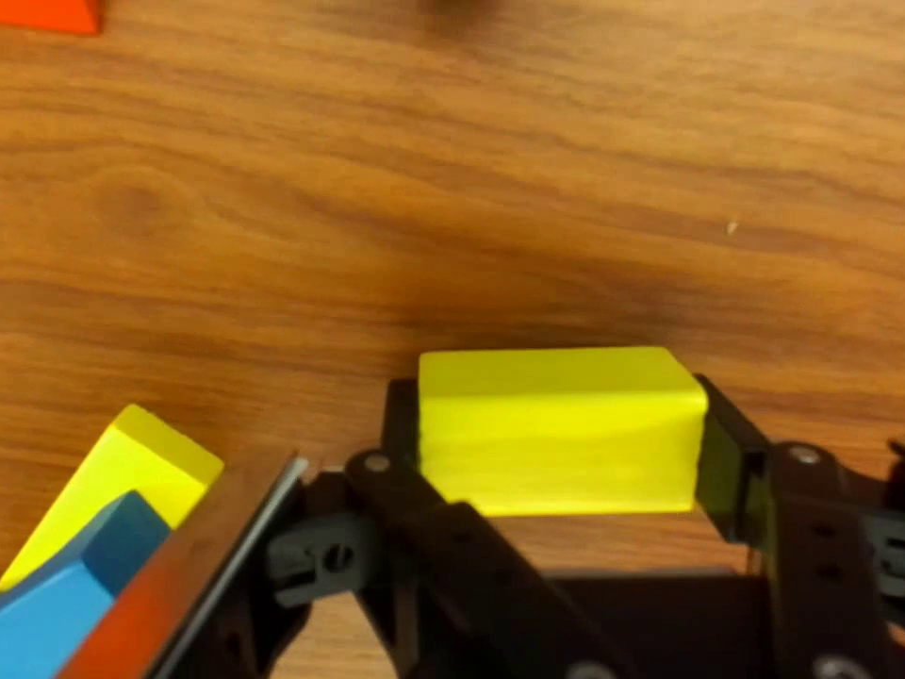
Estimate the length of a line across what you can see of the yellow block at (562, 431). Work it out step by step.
Real span ~ 3.8 cm
Edge pixels: (561, 349), (565, 515)
Span in the image = sqrt((565 - 561)**2 + (515 - 349)**2) = 166 px
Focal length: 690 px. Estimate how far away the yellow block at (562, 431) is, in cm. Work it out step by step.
Distance = focal length * real span / span in the image = 690 * 3.8 / 166 = 15.8 cm
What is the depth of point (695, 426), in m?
0.147
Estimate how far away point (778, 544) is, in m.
0.092
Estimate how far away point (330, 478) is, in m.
0.124
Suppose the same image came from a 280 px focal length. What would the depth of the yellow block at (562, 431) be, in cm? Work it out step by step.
Distance = focal length * real span / span in the image = 280 * 3.8 / 166 = 6.4 cm
